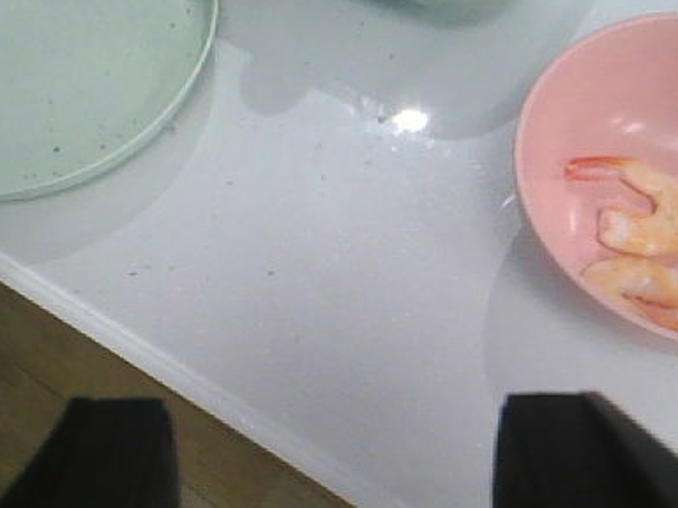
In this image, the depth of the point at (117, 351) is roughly 34 centimeters.
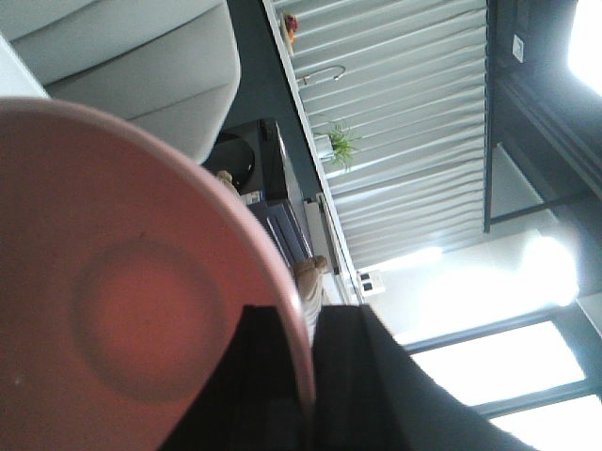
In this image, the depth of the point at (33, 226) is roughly 14 centimeters.
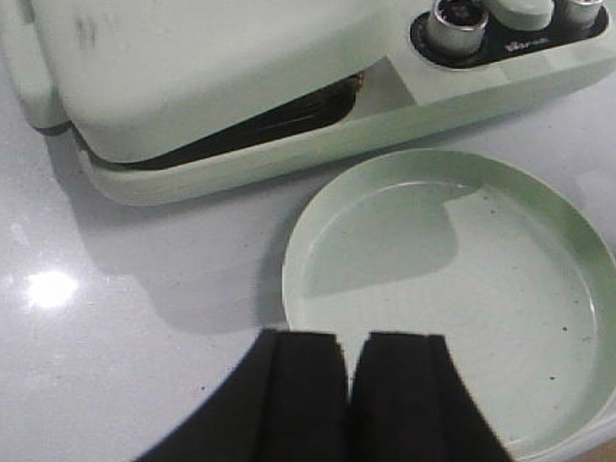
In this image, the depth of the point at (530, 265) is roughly 40 centimeters.
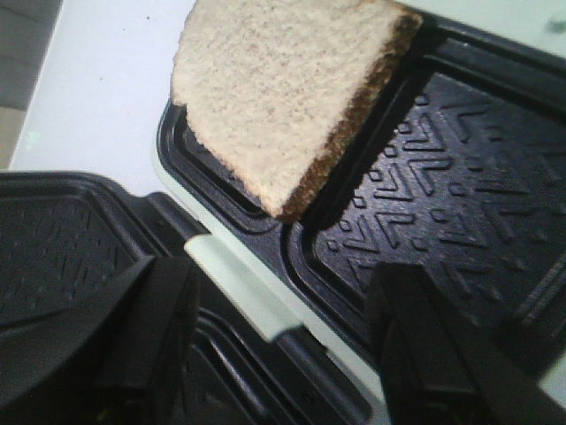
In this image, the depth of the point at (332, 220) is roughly 21 centimeters.
